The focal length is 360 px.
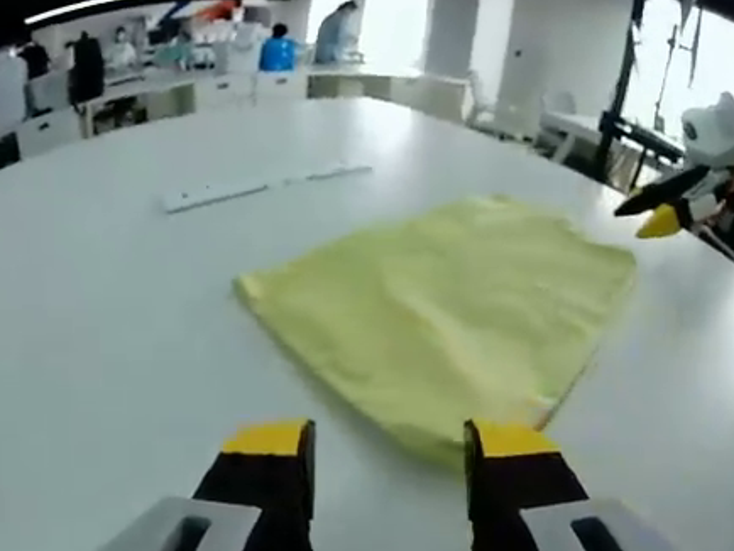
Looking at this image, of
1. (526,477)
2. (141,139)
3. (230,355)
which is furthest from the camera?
(141,139)

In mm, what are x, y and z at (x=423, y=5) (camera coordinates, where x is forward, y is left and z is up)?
(3891, -730, 3736)

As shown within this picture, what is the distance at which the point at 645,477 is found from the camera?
5.41 inches

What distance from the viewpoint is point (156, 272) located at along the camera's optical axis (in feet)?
0.856

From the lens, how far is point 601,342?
23.5 cm

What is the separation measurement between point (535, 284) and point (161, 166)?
1.712ft

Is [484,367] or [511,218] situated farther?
[511,218]

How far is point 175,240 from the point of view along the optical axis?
11.89 inches

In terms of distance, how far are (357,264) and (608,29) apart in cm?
456.0

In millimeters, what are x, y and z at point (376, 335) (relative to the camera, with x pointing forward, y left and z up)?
(225, -6, -38)

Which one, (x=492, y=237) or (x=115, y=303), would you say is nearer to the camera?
(x=115, y=303)

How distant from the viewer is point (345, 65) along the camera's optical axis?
2908 mm

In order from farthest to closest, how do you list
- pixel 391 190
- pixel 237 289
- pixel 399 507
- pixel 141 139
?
pixel 141 139 > pixel 391 190 > pixel 237 289 > pixel 399 507

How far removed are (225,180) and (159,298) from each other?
23.1cm

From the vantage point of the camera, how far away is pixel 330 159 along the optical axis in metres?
0.511

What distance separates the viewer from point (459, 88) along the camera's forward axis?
296.6 centimetres

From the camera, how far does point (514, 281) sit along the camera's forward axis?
11.18 inches

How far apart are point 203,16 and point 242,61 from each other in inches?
162.51

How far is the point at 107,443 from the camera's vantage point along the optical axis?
0.454 ft

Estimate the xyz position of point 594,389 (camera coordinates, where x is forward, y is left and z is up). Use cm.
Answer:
(19.7, -15.2, -7.8)

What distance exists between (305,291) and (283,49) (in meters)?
2.416

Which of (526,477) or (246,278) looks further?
(246,278)

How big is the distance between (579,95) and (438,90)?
1.904 m
